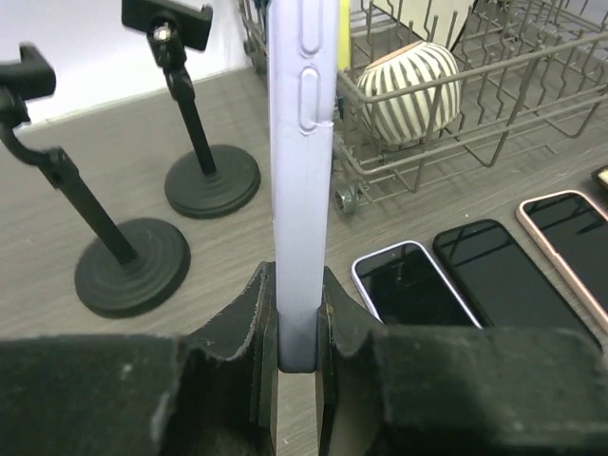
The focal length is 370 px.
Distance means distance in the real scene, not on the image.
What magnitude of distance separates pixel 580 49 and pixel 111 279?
27.89 inches

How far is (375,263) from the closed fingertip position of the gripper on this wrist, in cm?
21.2

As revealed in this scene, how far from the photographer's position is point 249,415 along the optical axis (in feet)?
0.201

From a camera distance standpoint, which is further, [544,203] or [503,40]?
[503,40]

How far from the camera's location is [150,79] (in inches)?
23.78

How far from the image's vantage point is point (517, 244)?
35.0 cm

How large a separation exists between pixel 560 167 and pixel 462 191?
12.3cm

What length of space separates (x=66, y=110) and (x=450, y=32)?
1.902ft

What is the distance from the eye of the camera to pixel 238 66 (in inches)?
24.03

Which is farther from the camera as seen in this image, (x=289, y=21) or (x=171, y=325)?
(x=171, y=325)

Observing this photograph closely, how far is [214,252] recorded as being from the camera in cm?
38.1

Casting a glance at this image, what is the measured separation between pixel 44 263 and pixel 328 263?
296 mm

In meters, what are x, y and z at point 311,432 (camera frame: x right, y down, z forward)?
(0.005, 0.150, 0.275)

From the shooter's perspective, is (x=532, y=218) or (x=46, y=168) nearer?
(x=46, y=168)

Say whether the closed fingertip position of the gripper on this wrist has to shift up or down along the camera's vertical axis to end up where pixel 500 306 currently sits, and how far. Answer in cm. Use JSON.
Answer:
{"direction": "down", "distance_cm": 4.7}

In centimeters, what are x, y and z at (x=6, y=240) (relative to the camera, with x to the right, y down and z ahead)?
(-33.1, 1.2, 40.9)

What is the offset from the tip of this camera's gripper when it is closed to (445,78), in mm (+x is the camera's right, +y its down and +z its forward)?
(102, -125, 110)

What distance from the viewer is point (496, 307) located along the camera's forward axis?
0.314m

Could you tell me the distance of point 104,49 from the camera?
1.801ft

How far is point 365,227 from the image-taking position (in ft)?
1.277

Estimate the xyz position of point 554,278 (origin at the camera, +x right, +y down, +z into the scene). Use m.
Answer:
(0.228, 0.044, 0.337)

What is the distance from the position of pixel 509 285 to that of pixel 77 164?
518mm

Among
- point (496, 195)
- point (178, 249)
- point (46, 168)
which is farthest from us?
point (496, 195)

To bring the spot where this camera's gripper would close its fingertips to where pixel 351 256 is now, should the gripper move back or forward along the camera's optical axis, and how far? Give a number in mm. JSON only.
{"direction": "forward", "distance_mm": 220}

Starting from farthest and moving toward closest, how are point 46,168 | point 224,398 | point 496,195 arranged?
point 496,195, point 46,168, point 224,398

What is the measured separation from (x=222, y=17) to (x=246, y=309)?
61.7 centimetres

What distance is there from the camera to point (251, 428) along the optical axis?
0.067 metres
